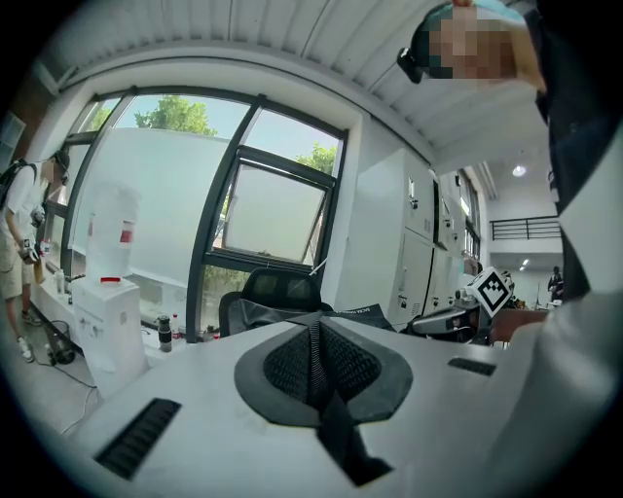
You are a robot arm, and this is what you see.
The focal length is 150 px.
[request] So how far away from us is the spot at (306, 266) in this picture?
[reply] roughly 1.176 m
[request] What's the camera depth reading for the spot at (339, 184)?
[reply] roughly 1.225 m
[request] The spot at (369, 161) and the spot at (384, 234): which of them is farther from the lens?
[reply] the spot at (369, 161)
